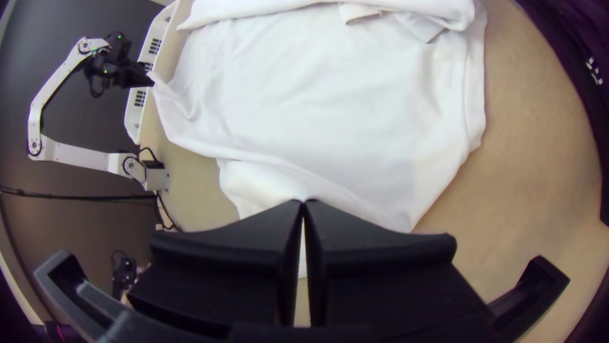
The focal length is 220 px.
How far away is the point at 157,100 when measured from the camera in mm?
365

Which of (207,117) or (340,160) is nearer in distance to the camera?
(340,160)

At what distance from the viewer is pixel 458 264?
0.15m

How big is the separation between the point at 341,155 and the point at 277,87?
4.91 inches

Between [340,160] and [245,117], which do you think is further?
[245,117]

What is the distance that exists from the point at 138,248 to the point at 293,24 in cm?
235.7

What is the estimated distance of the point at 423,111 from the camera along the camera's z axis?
0.603 ft

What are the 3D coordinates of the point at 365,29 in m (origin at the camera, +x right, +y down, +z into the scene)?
(0.069, -0.133, 0.217)

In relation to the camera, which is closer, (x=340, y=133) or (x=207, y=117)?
(x=340, y=133)

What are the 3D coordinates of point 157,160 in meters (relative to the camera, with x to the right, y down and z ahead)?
(-0.382, 0.038, 0.471)

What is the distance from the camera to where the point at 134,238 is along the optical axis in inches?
57.17

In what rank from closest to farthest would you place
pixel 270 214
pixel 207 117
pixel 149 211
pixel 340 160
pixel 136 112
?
pixel 270 214, pixel 340 160, pixel 207 117, pixel 136 112, pixel 149 211

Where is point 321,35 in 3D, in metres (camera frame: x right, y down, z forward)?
(0.020, -0.138, 0.247)

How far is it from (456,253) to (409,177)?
0.10 m

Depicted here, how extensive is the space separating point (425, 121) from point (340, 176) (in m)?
0.10

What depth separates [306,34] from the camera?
258 mm

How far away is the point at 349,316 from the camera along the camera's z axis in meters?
0.03

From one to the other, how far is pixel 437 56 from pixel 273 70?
0.20 m

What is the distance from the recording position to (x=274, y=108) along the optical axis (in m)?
0.28

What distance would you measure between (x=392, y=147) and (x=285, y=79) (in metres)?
0.16

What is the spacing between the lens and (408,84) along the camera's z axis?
7.56 inches

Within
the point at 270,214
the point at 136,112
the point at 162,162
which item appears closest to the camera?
the point at 270,214

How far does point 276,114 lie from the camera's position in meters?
0.28
